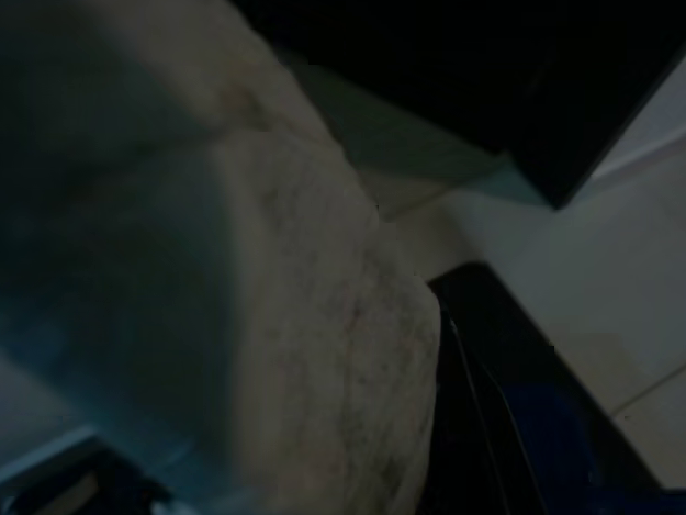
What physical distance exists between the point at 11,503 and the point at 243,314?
2.000 feet

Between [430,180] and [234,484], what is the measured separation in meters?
0.708

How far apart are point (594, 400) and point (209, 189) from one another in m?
0.615

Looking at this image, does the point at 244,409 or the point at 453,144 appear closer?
the point at 244,409

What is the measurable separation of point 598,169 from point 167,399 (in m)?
0.787

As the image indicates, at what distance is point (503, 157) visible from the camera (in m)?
0.758

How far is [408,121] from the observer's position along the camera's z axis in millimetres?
778

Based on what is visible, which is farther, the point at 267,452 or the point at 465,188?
the point at 465,188

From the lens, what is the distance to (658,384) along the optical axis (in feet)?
1.847

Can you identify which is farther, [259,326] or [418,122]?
[418,122]

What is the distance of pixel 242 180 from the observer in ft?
0.220

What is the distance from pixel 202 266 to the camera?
0.063 m

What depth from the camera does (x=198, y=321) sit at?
0.063 metres

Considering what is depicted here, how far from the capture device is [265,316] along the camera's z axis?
6.9 centimetres

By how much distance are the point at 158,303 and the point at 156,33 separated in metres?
0.038

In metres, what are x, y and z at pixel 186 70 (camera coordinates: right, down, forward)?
(-0.022, -0.027, 0.063)

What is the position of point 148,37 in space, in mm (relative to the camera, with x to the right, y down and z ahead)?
(-27, -30, 61)

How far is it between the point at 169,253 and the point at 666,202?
89.9 centimetres

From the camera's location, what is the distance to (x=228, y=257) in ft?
0.214

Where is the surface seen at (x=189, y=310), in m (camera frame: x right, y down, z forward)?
(-0.022, 0.007, 0.063)

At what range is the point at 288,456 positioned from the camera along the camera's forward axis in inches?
2.84
